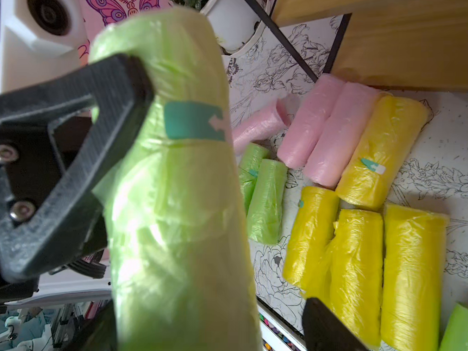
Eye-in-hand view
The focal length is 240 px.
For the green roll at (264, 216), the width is 51 millimeters.
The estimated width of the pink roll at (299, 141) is 46 millimeters.
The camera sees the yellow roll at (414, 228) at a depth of 256 millimeters.
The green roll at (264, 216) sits 396 millimeters from the camera.
